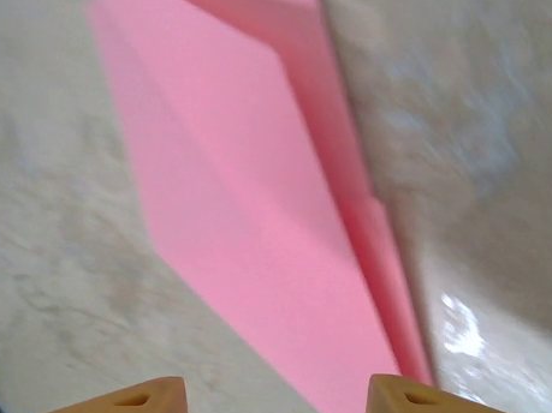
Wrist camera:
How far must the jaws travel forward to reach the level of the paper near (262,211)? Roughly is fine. I'd say 6 centimeters.
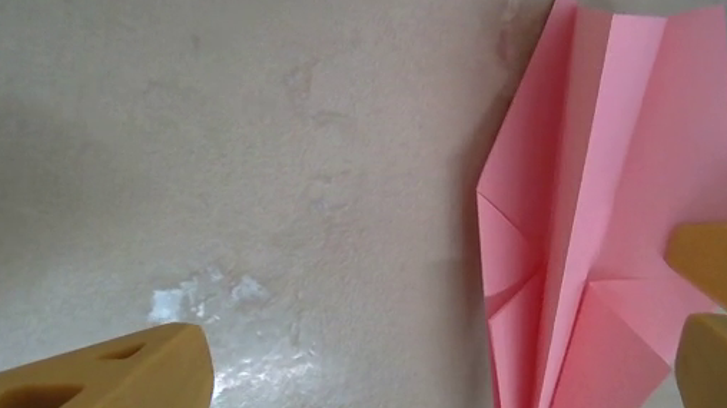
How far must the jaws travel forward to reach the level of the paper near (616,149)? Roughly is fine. I'd say 11 centimeters.
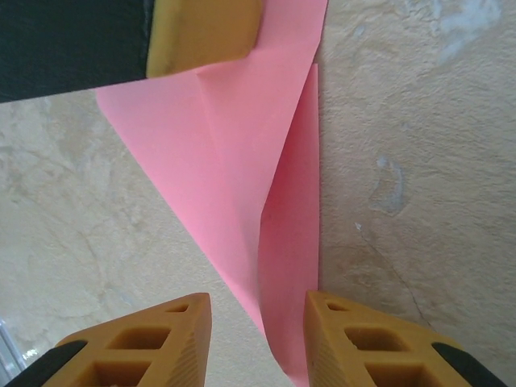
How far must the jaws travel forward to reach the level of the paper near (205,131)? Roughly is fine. I'd say 4 centimeters.
